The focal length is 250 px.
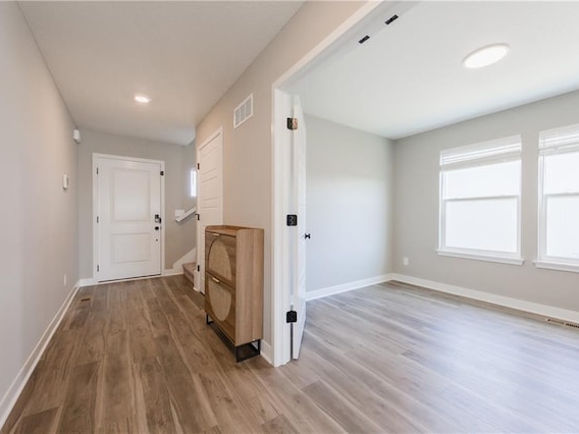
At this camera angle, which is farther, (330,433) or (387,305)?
(387,305)

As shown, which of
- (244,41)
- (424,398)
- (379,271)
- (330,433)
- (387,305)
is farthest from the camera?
(379,271)

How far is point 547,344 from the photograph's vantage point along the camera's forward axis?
2.24 metres

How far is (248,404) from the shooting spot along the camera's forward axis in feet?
4.72

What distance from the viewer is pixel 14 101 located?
1.51m

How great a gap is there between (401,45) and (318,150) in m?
1.61

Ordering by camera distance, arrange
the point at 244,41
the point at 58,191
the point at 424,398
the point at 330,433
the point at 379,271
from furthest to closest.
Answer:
the point at 379,271 > the point at 58,191 > the point at 244,41 > the point at 424,398 > the point at 330,433

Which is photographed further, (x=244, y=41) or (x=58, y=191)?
(x=58, y=191)

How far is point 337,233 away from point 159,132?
3.31 meters

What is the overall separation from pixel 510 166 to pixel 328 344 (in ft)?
10.6

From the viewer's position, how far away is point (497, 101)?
9.83 feet

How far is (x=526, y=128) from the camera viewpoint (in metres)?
3.08

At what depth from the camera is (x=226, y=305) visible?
2.02 metres

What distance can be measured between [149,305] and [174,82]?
260 centimetres

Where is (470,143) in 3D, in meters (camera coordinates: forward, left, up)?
(3.54, -2.52, 1.04)

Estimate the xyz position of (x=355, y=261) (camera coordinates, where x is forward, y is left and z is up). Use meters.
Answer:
(3.87, -1.01, -0.69)

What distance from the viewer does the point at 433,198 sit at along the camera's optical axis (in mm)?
3964

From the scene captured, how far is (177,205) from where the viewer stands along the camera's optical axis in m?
4.64

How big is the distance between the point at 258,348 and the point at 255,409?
61 cm

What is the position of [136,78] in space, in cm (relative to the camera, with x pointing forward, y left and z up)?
(241, 153, 137)

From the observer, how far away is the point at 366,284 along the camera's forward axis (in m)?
4.01

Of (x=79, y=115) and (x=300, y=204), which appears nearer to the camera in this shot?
(x=300, y=204)

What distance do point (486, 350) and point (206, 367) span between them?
229cm
